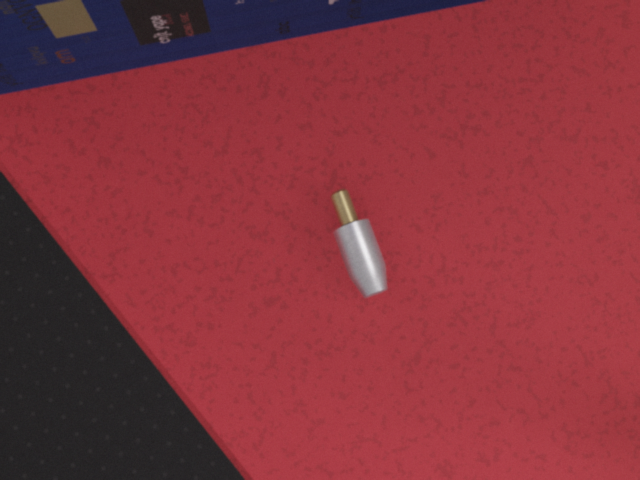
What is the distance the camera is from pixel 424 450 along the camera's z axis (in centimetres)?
34.9

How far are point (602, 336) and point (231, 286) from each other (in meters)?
0.11

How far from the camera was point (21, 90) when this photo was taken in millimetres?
364

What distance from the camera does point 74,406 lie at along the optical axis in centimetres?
101.8

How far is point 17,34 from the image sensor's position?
0.32 m

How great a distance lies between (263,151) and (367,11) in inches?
2.02

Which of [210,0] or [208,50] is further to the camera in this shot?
[208,50]

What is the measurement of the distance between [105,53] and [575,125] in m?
0.14

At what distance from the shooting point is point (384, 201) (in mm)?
360

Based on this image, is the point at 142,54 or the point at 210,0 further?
the point at 142,54

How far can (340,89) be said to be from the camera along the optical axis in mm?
366

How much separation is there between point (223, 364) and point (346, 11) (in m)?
0.11

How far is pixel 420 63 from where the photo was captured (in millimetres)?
367

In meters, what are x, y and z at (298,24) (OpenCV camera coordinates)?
(-0.006, -0.063, 0.356)

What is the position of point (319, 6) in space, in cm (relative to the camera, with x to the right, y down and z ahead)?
(0.0, -6.6, 34.5)

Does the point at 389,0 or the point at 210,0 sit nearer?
the point at 210,0

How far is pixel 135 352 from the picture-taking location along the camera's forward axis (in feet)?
3.37

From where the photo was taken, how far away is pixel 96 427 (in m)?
1.02

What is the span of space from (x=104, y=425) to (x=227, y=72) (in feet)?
2.29

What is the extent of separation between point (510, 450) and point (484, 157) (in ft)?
0.28

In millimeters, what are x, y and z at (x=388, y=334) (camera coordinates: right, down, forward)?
(20, 28, 354)
